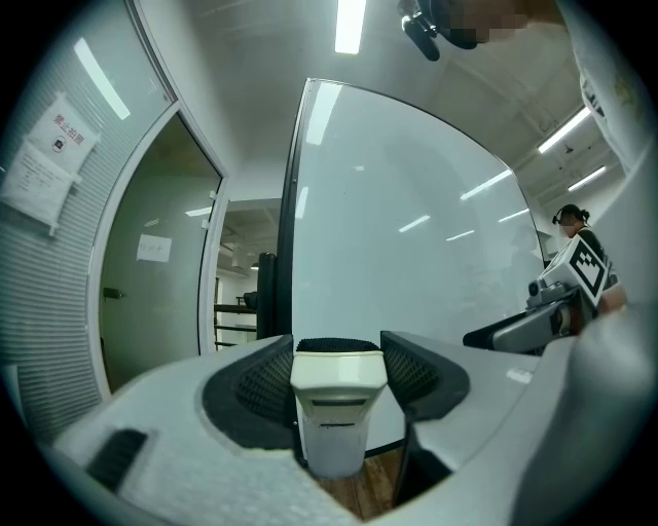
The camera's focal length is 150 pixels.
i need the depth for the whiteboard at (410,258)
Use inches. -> 8.8 in.
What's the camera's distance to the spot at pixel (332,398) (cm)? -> 6.1 cm.
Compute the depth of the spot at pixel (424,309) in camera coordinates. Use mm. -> 210 mm.
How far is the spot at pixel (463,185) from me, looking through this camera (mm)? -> 293 mm.
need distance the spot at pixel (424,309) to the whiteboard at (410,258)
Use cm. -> 8.2 cm.
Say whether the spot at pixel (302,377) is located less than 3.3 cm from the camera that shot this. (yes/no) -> No.
